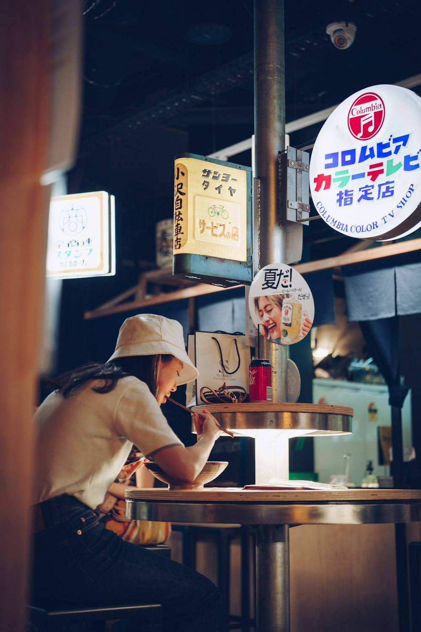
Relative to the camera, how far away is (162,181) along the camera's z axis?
9273mm

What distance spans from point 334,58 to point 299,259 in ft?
11.7

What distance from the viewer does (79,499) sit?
2299mm

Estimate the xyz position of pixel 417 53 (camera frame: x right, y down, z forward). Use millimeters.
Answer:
(1776, -2247, 5832)

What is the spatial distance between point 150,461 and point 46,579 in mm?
775

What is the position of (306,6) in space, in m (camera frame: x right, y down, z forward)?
(0.75, -2.43, 5.35)

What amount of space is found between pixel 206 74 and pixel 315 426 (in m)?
3.75

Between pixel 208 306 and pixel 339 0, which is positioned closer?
pixel 339 0

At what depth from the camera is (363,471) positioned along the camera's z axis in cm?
828

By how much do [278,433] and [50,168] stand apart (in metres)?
2.34

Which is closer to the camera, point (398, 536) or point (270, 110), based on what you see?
point (270, 110)

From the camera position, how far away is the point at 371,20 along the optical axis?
5.02 metres

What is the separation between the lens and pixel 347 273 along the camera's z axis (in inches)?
219

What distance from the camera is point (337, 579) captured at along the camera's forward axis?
4043 mm

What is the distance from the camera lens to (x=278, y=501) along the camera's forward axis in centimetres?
244

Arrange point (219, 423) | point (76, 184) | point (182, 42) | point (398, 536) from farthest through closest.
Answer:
point (76, 184), point (182, 42), point (398, 536), point (219, 423)

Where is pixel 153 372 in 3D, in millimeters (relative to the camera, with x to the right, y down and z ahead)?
(-227, 221, 2686)

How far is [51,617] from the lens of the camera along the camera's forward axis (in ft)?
6.82

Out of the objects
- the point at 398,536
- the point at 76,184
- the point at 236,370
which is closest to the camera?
the point at 236,370

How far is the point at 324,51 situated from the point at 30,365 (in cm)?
509

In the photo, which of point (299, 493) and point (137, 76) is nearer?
point (299, 493)

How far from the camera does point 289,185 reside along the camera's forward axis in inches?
141

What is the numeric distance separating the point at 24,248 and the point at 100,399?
1.43 meters
